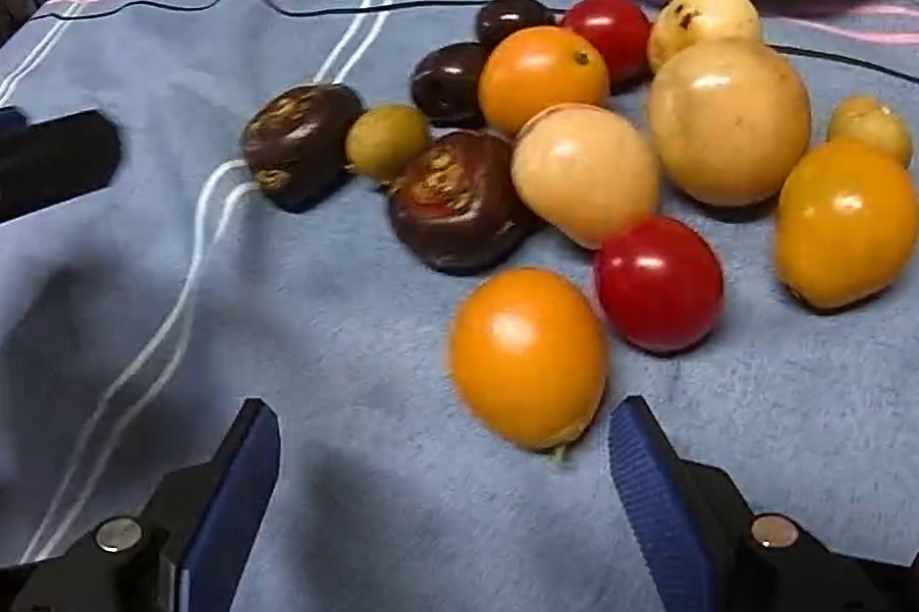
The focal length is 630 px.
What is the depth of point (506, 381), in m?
0.125
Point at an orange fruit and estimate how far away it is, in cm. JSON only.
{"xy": [528, 352], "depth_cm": 12.4}
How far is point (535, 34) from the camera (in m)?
0.176
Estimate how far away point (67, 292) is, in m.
0.217
